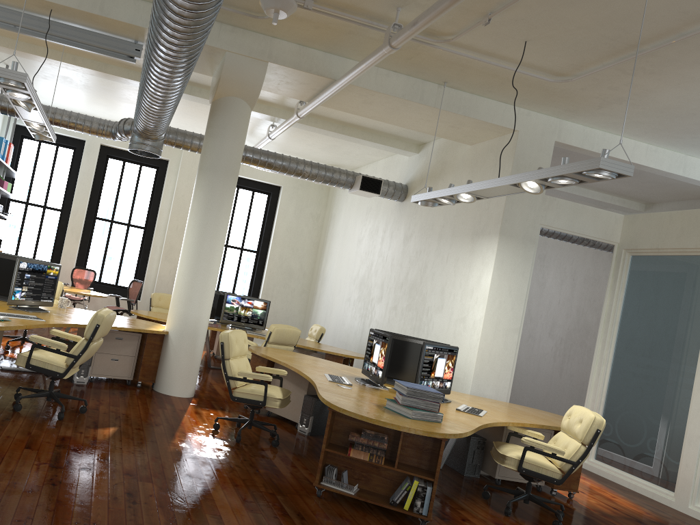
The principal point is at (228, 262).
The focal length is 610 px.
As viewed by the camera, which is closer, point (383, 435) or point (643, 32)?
point (383, 435)

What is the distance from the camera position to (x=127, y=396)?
6.81 m

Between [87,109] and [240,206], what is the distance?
1042 centimetres

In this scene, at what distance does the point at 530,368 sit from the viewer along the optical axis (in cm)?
1343

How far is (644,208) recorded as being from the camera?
11.4 m

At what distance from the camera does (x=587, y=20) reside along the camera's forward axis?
5468 millimetres

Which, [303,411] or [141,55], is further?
[141,55]

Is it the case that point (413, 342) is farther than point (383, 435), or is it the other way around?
point (413, 342)

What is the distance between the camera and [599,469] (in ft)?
25.4

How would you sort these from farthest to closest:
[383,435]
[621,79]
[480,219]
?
1. [480,219]
2. [621,79]
3. [383,435]

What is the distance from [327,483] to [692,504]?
4.71 metres

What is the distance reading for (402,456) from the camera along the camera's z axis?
4.71m

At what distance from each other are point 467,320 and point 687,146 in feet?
12.1

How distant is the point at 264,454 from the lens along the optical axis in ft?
18.3

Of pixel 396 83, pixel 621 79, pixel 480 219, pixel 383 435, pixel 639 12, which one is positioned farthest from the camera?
pixel 480 219

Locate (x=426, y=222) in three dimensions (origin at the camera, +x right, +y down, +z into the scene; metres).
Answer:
(3.17, -0.64, 9.73)

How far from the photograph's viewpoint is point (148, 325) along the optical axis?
25.4 feet

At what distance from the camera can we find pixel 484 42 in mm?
6285

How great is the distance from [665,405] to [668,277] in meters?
1.54

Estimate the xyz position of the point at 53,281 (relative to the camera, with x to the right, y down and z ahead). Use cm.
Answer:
(-203, 22, 704)

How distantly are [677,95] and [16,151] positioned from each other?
1179cm

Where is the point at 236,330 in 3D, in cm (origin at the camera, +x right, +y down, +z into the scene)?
(8, 70, 621)

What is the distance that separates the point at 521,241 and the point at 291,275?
7.01m
